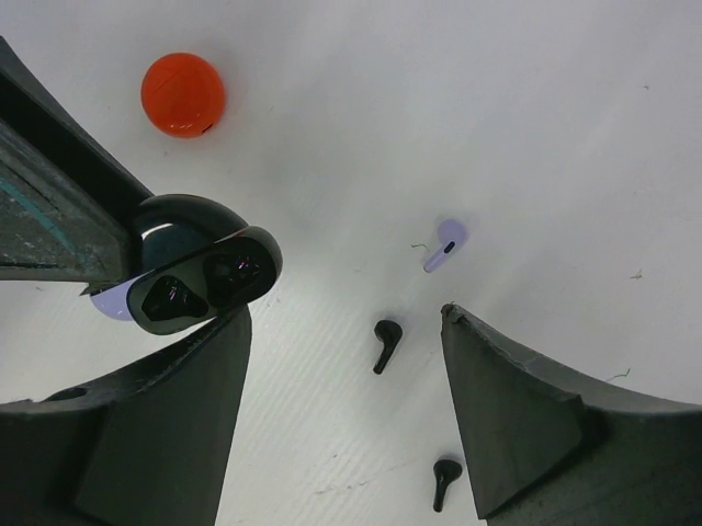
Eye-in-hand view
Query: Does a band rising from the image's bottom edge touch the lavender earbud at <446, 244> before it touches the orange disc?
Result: Yes
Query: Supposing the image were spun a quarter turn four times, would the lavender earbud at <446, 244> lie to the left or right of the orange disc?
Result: Right
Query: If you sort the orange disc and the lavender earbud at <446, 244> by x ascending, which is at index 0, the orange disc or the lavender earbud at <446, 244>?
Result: The orange disc
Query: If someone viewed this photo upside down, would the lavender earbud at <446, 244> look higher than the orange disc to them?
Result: Yes
